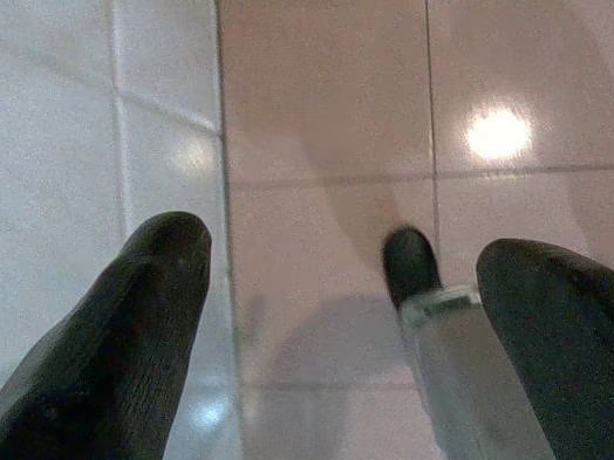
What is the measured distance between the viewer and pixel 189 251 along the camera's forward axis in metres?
0.091

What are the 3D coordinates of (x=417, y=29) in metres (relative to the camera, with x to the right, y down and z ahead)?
(0.146, -0.264, 0.613)

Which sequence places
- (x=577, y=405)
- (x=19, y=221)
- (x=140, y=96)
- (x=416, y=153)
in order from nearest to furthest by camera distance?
(x=577, y=405), (x=19, y=221), (x=140, y=96), (x=416, y=153)

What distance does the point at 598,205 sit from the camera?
1.912ft

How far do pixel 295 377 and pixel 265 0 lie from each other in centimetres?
52.6

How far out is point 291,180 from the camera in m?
0.656

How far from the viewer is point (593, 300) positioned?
0.069m

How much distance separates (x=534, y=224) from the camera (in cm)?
60.0

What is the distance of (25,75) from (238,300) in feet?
1.437

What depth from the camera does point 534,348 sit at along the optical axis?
0.273 feet

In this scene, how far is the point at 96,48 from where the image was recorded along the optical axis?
0.388 metres

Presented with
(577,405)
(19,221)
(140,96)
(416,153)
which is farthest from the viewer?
(416,153)

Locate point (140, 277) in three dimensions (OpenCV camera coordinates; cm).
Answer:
(-2.6, 0.7, 7.5)

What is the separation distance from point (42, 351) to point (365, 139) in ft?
1.961

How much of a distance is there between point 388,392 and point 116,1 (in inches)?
22.46

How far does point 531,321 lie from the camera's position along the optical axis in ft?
0.277

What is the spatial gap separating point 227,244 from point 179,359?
614 millimetres

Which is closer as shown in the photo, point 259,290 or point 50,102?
point 50,102

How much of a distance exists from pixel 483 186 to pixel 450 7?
0.236 m

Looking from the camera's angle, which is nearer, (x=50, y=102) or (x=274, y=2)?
(x=50, y=102)

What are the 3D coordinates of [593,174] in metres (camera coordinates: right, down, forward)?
(0.362, -0.069, 0.585)

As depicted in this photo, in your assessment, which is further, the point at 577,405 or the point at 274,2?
the point at 274,2

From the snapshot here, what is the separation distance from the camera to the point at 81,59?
0.371 meters
